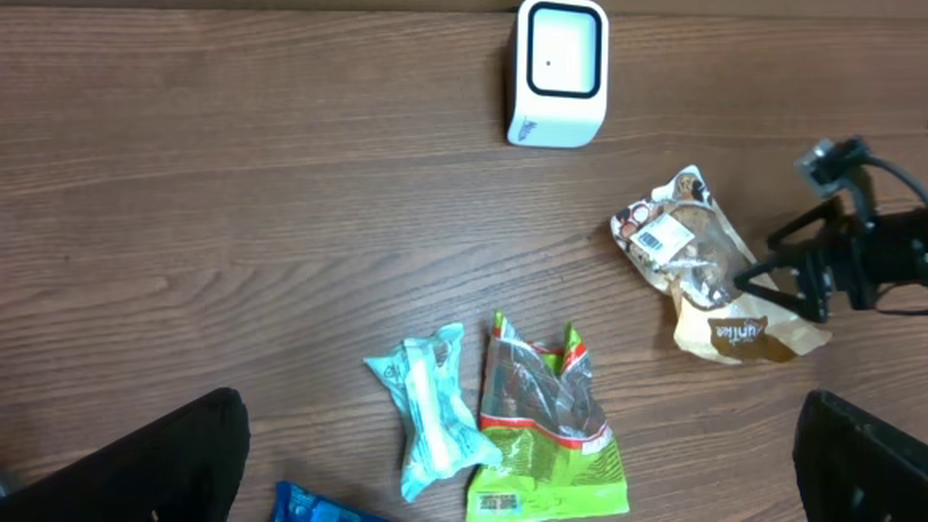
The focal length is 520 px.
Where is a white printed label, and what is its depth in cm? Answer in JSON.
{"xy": [663, 236], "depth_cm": 50.0}
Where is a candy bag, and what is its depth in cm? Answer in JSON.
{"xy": [450, 447], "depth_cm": 40.2}
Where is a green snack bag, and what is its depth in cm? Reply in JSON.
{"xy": [556, 479], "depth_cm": 42.8}
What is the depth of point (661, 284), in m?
0.51
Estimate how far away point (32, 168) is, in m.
0.42
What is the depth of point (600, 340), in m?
0.50
